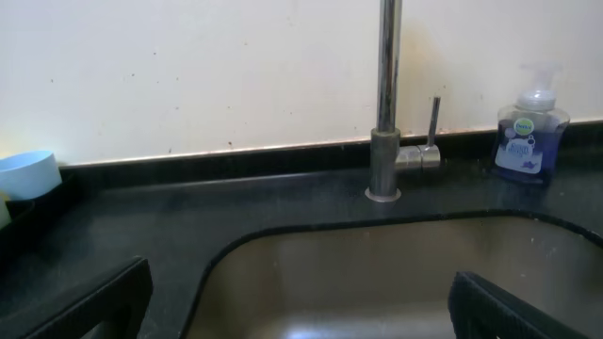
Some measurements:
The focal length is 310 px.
The left/right displacement of the faucet at column 386, row 94 relative to the tool tip is 9.6 centimetres to the right.
From the lens, the faucet at column 386, row 94 is about 36.1 centimetres away.
